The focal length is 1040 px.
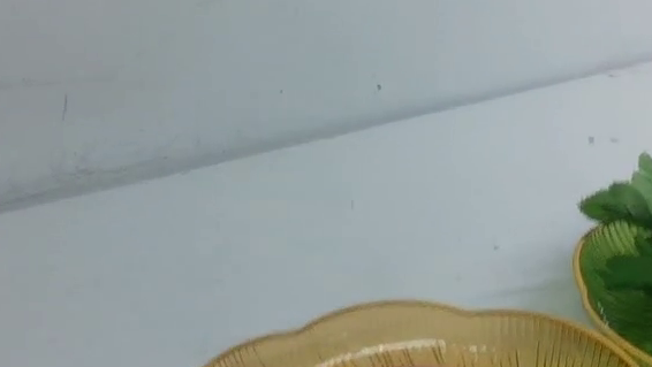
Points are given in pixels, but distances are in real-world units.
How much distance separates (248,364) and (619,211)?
0.259 m

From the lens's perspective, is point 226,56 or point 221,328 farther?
point 226,56

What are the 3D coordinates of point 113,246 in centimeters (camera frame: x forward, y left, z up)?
(73.6, 15.2, -4.5)

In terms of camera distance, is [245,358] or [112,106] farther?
[112,106]

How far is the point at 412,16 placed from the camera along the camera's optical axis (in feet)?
2.912

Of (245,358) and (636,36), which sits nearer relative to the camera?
(245,358)

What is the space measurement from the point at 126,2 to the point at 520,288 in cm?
36.6

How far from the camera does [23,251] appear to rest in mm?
733

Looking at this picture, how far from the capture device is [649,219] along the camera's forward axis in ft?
2.102

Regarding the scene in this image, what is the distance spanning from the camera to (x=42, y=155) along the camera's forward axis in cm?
82.2

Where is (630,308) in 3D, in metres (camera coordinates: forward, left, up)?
(0.591, -0.169, -0.070)

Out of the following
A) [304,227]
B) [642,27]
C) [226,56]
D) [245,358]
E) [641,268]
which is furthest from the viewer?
[642,27]

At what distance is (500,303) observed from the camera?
65.2 cm

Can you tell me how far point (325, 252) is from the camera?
72.0 centimetres

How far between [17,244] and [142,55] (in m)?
0.181

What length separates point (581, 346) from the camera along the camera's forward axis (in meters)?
0.526

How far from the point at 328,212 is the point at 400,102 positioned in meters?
0.181

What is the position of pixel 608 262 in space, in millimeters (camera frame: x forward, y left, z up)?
(614, -163, -46)

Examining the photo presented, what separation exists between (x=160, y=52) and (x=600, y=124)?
37.8 cm

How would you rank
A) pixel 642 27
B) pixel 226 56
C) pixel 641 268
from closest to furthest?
pixel 641 268 → pixel 226 56 → pixel 642 27

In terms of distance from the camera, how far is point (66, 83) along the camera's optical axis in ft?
2.640

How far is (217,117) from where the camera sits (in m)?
0.864

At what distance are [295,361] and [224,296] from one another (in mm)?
148
